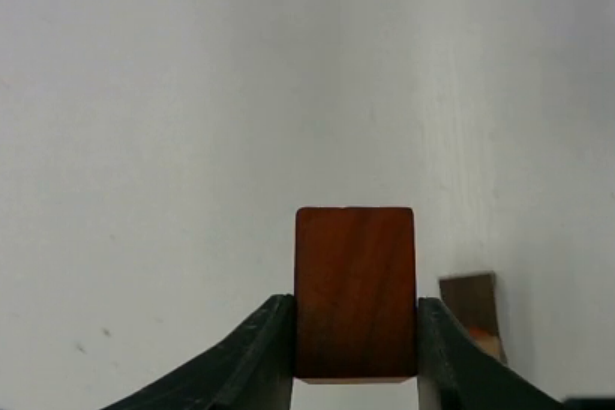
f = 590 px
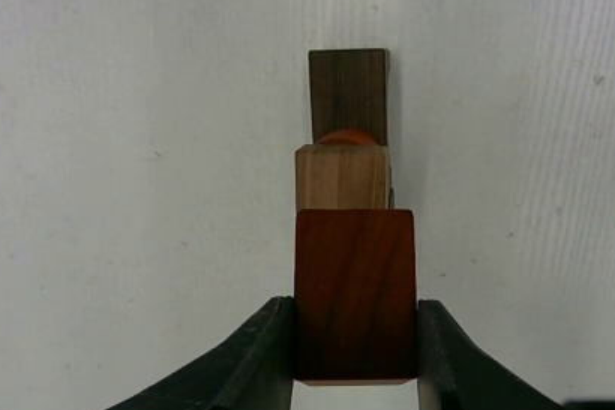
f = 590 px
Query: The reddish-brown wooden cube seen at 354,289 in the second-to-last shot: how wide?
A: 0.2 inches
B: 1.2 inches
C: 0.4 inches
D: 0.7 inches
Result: B: 1.2 inches
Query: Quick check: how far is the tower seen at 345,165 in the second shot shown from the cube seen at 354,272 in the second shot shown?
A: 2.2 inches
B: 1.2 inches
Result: A: 2.2 inches
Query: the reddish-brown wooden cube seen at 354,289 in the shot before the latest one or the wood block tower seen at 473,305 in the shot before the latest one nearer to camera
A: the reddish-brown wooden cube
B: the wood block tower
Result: A: the reddish-brown wooden cube
